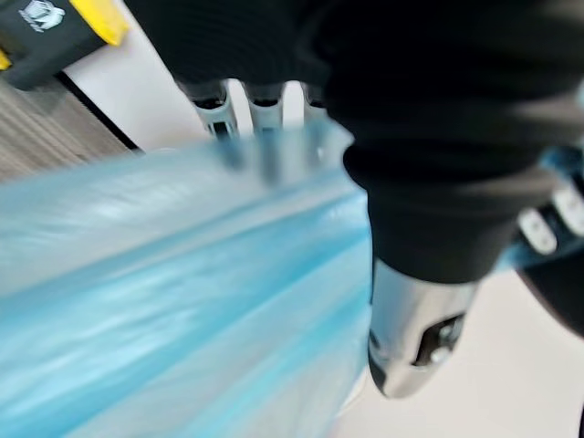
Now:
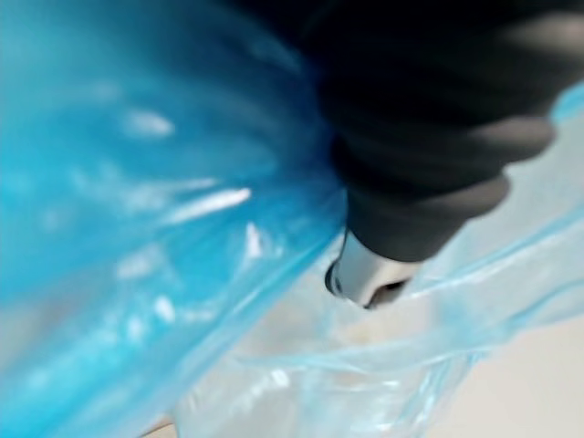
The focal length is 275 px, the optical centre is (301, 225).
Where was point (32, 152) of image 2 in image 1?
out of view
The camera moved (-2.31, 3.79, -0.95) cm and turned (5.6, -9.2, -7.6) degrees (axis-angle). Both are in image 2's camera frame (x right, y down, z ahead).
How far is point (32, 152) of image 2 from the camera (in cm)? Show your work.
Same point in image 1: out of view, so can't triangulate
Estimated depth ≈ 11.9 cm
